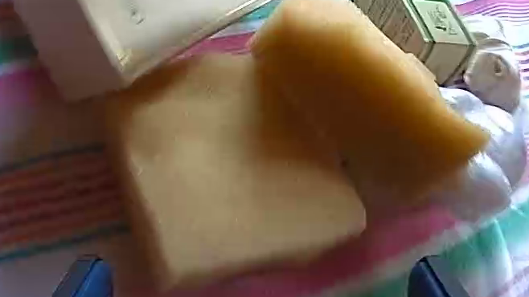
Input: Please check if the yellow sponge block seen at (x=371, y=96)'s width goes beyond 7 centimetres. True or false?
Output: False.
